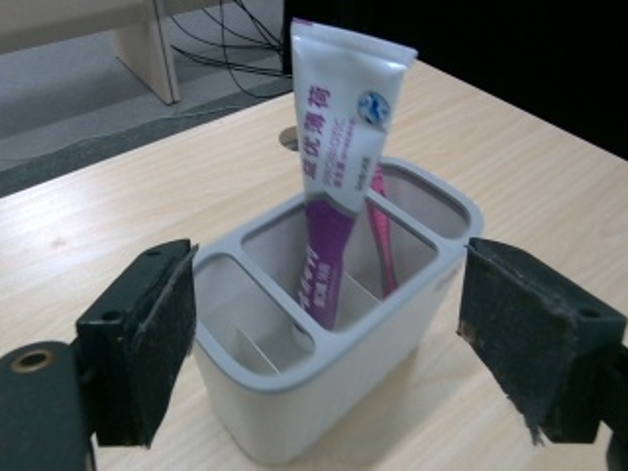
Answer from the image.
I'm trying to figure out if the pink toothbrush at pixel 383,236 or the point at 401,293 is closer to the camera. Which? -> the point at 401,293
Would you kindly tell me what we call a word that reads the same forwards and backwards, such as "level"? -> A palindrome.
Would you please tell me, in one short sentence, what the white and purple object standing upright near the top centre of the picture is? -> It is a tube of toothpaste.
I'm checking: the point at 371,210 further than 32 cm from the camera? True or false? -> false
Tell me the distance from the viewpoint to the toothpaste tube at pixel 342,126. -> 16.7 cm
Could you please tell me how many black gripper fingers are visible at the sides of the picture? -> Two gripper fingers.
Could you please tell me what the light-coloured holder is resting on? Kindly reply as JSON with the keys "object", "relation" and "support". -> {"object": "holder", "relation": "on", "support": "wooden table"}
